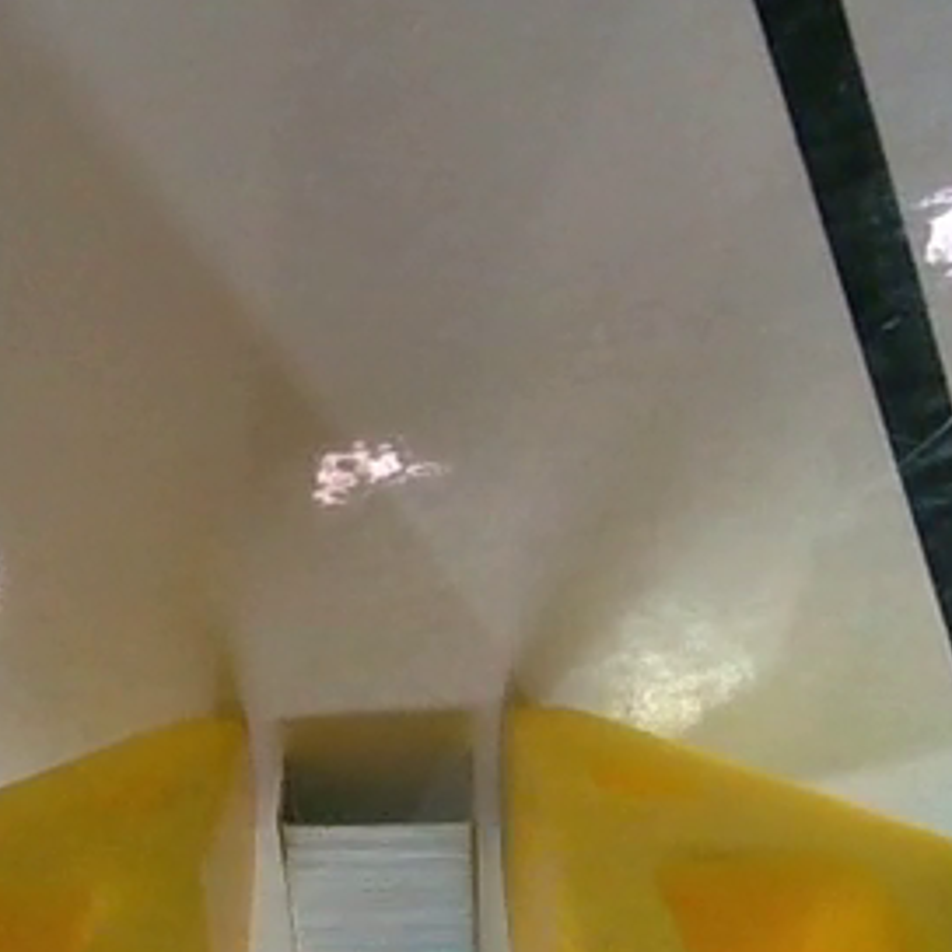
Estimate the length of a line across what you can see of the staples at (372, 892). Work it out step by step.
Actual span ~ 1.3 cm
Edges: (290, 894), (478, 891)
Span in pixels = sqrt((478 - 290)**2 + (894 - 891)**2) = 188 px
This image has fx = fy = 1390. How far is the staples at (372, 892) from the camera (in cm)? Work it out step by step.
Depth = focal length * actual span / span in pixels = 1390 * 1.3 / 188 = 9.6 cm
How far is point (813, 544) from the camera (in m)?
0.083
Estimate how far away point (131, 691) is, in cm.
9.1
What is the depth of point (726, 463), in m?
0.080
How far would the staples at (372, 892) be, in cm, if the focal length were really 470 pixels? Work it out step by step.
Depth = focal length * actual span / span in pixels = 470 * 1.3 / 188 = 3.2 cm
